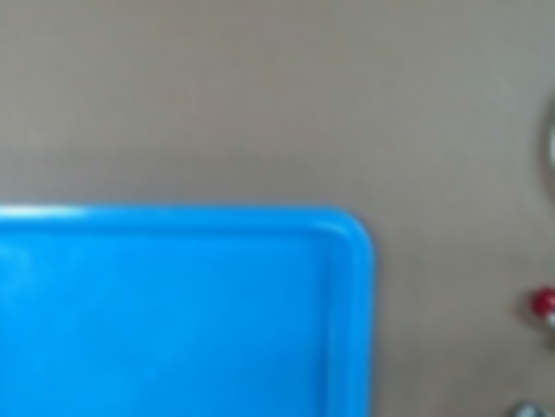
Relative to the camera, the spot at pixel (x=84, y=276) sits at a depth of 60.1 cm.
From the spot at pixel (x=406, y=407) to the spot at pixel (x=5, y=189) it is 36.2 cm.
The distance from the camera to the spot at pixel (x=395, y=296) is 63.4 cm.
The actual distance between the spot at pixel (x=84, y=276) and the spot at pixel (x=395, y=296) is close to 24.6 cm.
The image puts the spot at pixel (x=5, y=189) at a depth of 59.6 cm.
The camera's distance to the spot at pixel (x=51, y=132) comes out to 60.1 cm.
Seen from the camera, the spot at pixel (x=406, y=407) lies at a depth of 63.5 cm.
